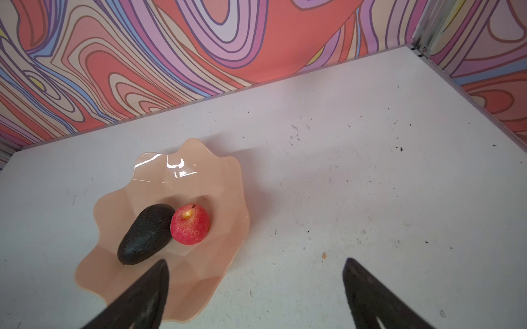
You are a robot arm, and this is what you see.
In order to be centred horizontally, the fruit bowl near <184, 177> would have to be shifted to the right.
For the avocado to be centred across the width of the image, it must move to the right.
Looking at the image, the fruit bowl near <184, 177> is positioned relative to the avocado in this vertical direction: up.
